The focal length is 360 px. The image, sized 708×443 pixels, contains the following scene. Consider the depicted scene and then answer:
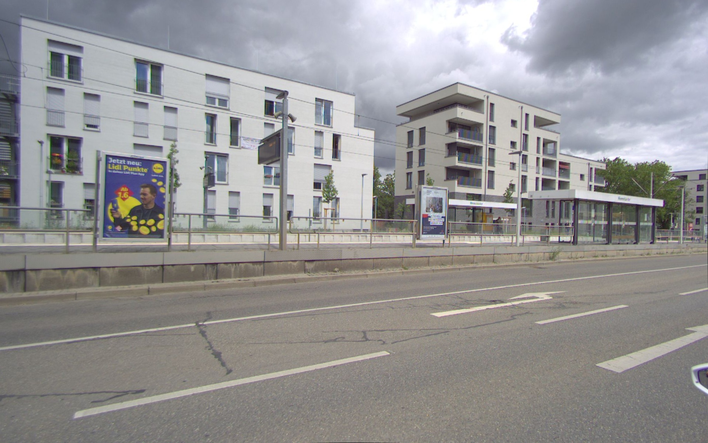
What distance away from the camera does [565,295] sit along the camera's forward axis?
319 inches

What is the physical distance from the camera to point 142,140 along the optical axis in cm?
2719

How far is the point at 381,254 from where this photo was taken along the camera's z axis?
11883mm

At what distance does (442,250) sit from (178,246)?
8710 mm

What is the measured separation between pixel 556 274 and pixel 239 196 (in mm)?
25678

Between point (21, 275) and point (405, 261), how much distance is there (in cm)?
980

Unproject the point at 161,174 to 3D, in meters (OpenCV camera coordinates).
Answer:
(-4.52, -1.10, 8.40)

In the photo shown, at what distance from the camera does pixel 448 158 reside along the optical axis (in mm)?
45562

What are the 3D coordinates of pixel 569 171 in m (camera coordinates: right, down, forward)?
(34.90, -8.26, 59.50)

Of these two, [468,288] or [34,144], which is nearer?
[468,288]

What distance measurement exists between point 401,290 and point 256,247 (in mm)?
4002

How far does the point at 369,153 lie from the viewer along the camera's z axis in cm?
3814

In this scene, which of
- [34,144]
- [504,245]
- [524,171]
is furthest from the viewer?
[524,171]

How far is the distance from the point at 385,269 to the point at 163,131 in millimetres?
24442

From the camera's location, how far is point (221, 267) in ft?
30.0

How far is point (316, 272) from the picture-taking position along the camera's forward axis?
401 inches

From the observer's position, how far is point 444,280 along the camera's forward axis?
1005 centimetres

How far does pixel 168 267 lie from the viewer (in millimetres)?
8501

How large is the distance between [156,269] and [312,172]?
2704cm

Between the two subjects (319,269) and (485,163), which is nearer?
(319,269)

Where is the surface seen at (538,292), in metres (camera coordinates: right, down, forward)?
(4.18, 1.51, 8.37)

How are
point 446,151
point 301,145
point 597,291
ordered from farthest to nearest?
point 446,151, point 301,145, point 597,291
